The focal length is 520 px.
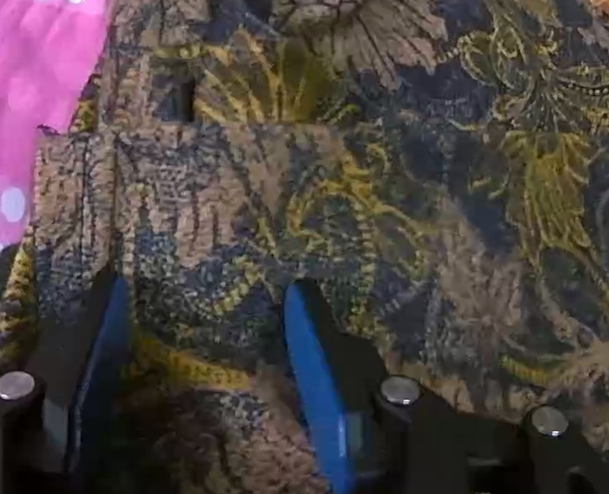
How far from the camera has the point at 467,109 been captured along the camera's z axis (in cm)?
18.1

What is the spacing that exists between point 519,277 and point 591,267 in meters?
0.044

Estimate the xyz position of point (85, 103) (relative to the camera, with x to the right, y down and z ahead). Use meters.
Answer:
(-0.057, -0.037, 0.122)

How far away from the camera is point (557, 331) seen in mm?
153

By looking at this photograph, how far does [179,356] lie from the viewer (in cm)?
10.5

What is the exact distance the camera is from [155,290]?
0.346 ft

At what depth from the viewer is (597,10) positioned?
0.896ft

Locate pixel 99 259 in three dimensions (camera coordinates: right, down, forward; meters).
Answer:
(-0.043, 0.003, 0.103)

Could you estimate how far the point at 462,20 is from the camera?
189 millimetres

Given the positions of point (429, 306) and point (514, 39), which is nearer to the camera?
point (429, 306)

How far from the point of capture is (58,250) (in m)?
0.101

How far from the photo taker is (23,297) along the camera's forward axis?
0.312 ft

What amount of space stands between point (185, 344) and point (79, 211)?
37mm

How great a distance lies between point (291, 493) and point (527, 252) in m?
0.109

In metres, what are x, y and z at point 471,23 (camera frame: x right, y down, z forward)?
(0.073, -0.088, 0.191)

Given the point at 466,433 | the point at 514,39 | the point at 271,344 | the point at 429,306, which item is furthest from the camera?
the point at 514,39

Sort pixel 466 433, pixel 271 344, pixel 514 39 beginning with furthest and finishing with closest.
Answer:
pixel 514 39 → pixel 271 344 → pixel 466 433

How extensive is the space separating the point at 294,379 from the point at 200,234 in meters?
0.038

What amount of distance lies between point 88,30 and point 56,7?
14mm

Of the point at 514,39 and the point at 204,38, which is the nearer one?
the point at 204,38

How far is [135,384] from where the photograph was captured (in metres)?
0.100

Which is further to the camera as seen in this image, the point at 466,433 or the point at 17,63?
the point at 17,63

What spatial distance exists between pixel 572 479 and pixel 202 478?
0.232ft
